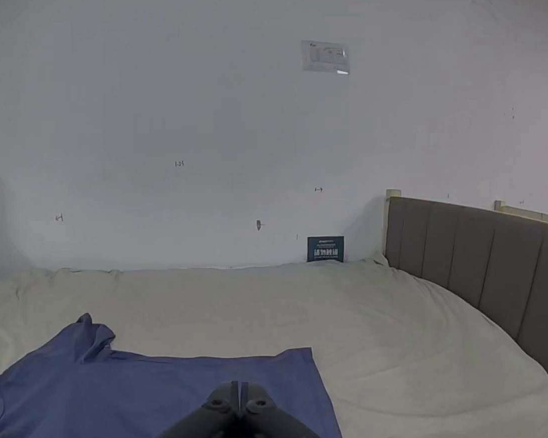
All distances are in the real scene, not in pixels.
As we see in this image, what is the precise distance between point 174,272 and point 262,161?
597mm

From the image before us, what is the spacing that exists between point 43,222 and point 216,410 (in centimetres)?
152.6

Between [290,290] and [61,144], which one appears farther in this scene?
[61,144]

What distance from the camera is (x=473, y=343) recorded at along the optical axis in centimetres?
49.6

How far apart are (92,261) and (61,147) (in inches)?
23.01

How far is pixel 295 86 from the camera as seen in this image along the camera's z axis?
1.198 m

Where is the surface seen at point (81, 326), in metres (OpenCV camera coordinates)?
(-0.454, 0.241, 0.531)

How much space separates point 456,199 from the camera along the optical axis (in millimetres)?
1365

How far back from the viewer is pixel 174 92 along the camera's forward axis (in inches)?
44.64

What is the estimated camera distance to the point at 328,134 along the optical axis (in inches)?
48.91

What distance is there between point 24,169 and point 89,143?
42.0 cm

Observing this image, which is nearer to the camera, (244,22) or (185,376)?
(185,376)

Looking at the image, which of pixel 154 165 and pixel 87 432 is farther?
pixel 154 165

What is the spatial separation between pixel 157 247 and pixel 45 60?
119.1 cm

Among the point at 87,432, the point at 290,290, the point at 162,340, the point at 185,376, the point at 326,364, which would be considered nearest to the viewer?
the point at 87,432

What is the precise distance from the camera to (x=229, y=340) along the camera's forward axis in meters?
0.590

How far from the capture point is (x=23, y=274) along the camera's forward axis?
0.972 metres

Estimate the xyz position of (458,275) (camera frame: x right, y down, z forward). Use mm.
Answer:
(546, 143, 717)

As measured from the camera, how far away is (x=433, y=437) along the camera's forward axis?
292mm

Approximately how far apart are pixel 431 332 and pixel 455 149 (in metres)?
1.165

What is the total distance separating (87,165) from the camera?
1.115 m

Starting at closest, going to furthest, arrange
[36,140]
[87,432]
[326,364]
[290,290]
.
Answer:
[87,432]
[326,364]
[290,290]
[36,140]

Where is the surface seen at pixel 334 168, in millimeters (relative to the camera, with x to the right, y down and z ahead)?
(273, -229, 1263)
